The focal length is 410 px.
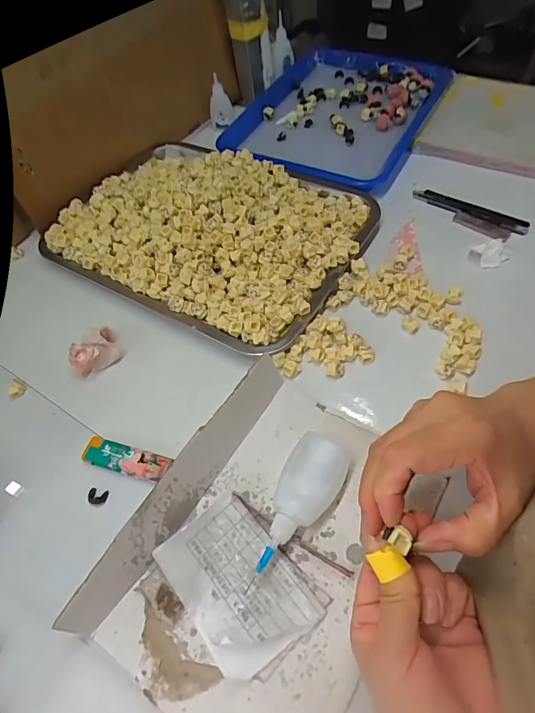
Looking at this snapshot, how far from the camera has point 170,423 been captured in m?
0.370

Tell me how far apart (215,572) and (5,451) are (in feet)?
0.715

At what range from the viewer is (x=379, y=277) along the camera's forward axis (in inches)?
17.17

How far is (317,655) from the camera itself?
265 mm

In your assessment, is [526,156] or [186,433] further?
[526,156]

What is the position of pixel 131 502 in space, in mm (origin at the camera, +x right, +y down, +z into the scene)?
(-110, 118, 333)

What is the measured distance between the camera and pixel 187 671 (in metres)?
0.265

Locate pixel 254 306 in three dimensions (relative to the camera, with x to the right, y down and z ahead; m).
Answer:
(-0.013, -0.050, 0.406)

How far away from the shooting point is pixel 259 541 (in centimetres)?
30.1

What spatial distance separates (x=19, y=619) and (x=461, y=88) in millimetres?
833

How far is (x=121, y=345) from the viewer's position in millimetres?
421

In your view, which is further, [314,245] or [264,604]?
[314,245]

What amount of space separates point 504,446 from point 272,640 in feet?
0.604

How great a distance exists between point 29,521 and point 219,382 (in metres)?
0.191

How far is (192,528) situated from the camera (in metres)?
0.307

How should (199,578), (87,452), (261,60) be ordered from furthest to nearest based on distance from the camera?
(261,60)
(87,452)
(199,578)

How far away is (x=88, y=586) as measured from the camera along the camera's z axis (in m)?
0.263

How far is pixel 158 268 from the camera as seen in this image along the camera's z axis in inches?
16.92

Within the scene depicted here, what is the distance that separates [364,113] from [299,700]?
0.689m

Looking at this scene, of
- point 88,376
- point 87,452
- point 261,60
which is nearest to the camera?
point 87,452

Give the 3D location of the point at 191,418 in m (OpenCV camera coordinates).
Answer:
(-0.068, 0.056, 0.370)

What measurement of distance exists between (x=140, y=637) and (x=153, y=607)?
2.0 centimetres

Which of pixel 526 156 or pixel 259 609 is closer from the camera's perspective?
pixel 259 609
